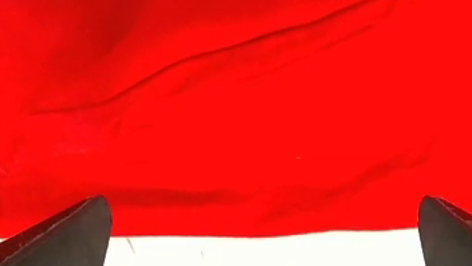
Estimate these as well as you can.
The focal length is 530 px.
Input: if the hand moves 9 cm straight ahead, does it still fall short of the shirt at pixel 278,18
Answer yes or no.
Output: No
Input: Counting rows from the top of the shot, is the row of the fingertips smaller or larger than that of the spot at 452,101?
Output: Larger
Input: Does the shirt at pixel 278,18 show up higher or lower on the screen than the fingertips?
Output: Higher
